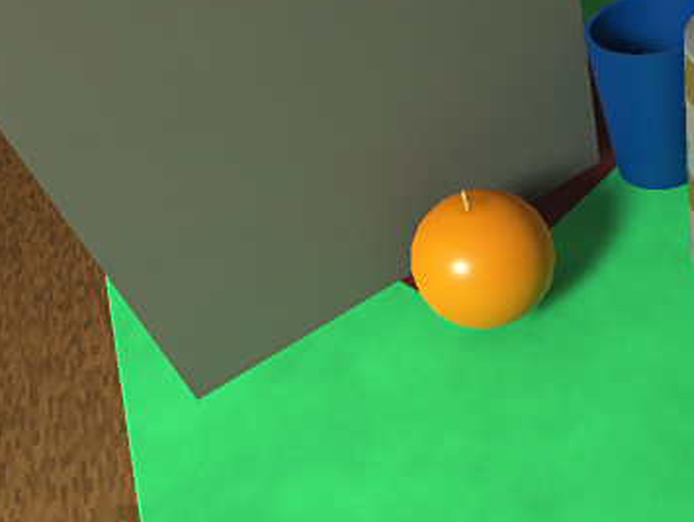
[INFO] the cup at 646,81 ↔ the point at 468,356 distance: 15 cm
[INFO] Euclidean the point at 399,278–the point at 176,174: 14 cm
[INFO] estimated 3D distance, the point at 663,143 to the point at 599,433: 15 cm
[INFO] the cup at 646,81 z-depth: 35 cm
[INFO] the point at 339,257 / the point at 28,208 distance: 252 cm
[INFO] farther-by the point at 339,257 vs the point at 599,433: 8 cm
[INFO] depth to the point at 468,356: 36 cm
